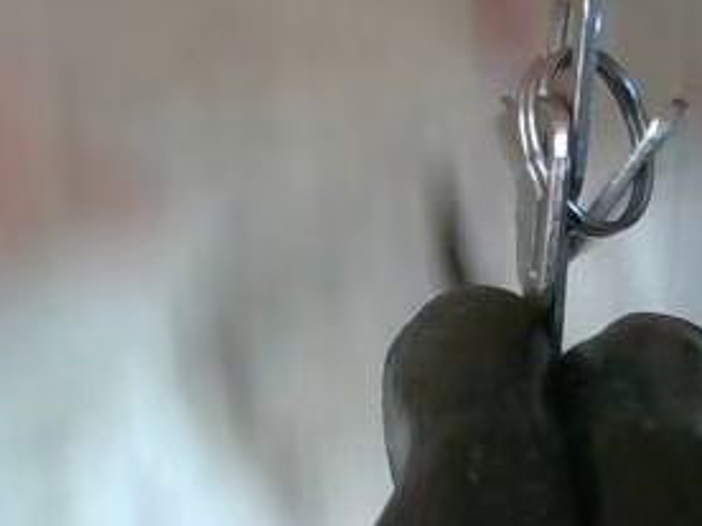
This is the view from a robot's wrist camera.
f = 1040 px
- depth of the spot at (105, 377): 83.2 cm
- Euclidean distance the spot at (296, 489) to the spot at (306, 519): 2.4 cm
- the spot at (296, 489) camera distance: 75.2 cm
- line length the spot at (105, 377) to the spot at (153, 458): 8.0 cm
- the spot at (321, 451) depth: 75.6 cm
